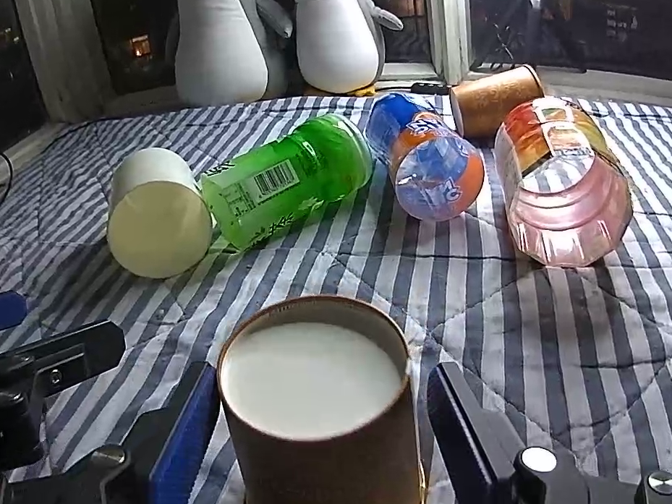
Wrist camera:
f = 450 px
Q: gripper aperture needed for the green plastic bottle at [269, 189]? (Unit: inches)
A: Somewhere near 2.3 inches.
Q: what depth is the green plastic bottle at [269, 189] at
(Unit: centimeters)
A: Maybe 29.8 centimeters.
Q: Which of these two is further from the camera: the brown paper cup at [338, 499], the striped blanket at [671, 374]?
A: The striped blanket is the more distant one.
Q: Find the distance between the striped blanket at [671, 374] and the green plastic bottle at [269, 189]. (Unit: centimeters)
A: ~27.1 centimeters
